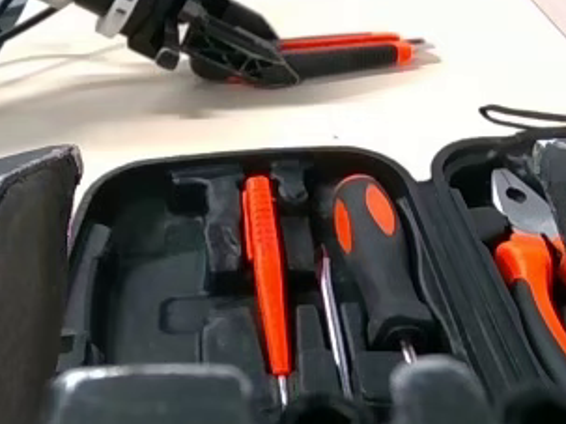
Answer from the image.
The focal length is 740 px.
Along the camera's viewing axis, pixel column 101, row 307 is 11.1 inches out.
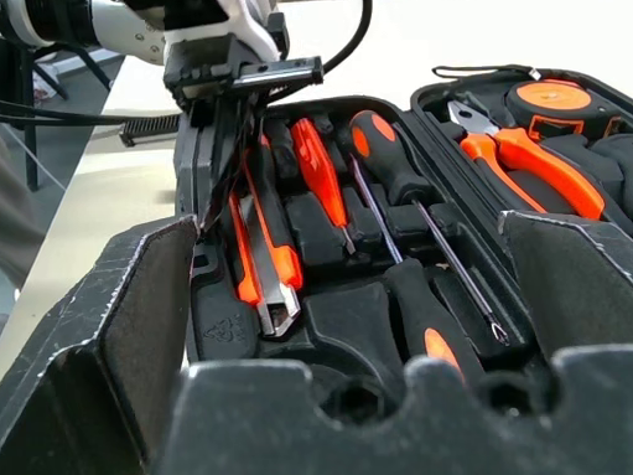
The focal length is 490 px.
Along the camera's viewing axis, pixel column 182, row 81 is 8.7 inches out.
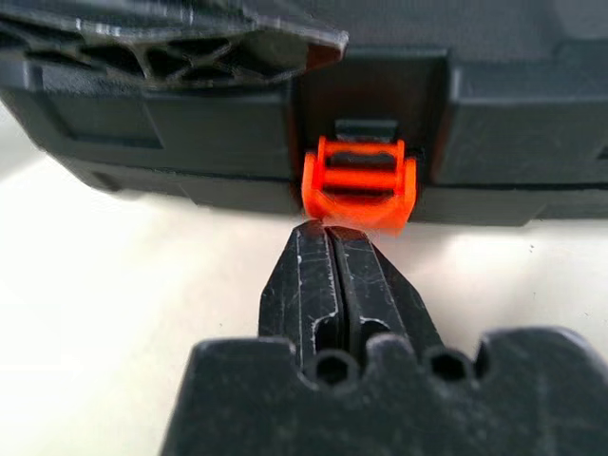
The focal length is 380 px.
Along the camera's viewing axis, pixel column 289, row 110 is 3.3 inches out.
